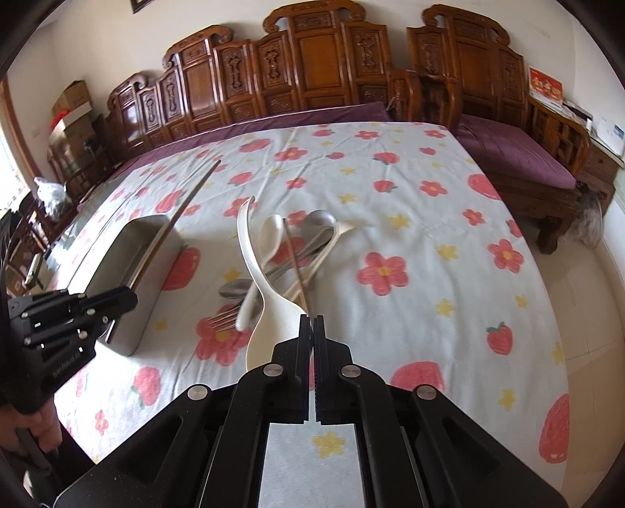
can see the large white ladle spoon:
yes
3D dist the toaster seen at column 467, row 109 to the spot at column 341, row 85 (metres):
not in view
